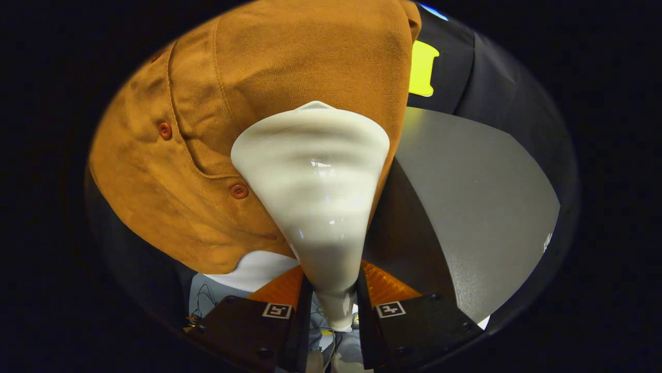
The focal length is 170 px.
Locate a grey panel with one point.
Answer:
(476, 207)

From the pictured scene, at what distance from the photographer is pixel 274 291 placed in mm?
88

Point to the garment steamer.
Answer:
[315, 197]

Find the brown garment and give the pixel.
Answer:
(248, 103)

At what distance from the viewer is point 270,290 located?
89 mm
